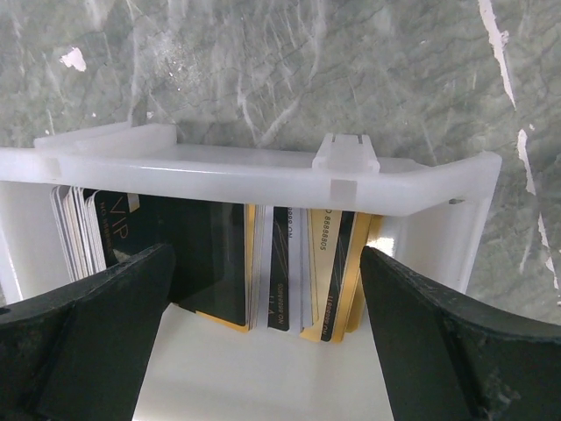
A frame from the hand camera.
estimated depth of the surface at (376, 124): 158 mm.
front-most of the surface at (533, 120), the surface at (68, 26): The surface at (533, 120).
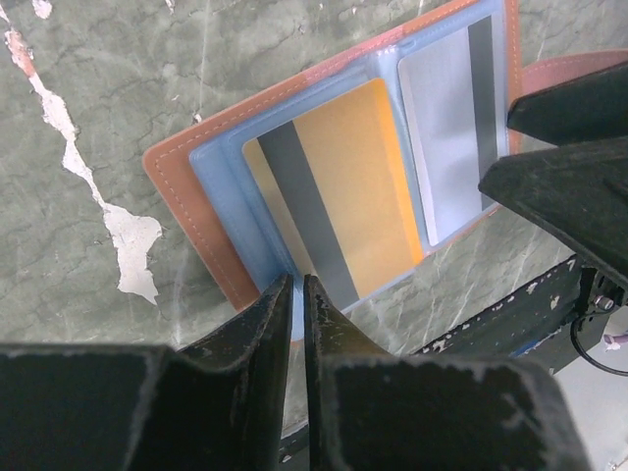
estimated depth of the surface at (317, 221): 142 mm.
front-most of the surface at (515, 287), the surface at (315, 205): The surface at (315, 205).
